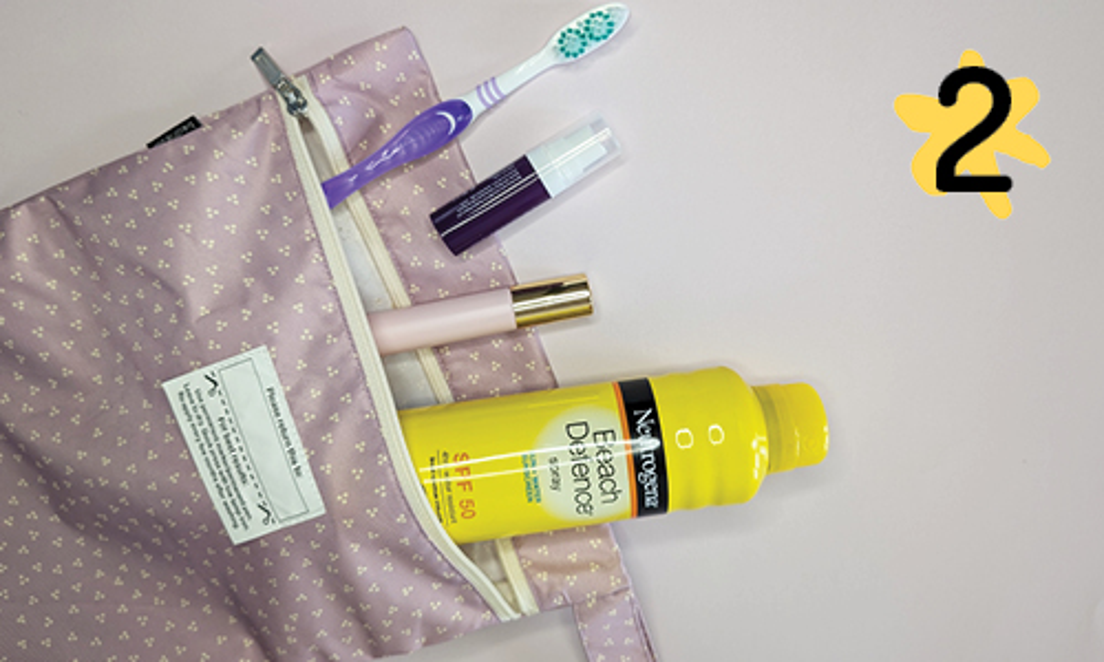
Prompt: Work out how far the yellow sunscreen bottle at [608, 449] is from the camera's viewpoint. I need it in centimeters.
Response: Roughly 31.2 centimeters.

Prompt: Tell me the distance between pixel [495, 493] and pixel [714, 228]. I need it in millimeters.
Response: Roughly 139 millimeters.

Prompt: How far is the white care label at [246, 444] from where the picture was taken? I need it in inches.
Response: Roughly 12.3 inches.

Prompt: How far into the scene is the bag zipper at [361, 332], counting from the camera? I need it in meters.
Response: Roughly 0.312 meters.

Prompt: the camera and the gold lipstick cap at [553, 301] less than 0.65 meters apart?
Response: Yes.

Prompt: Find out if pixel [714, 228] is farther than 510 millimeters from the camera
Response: No.

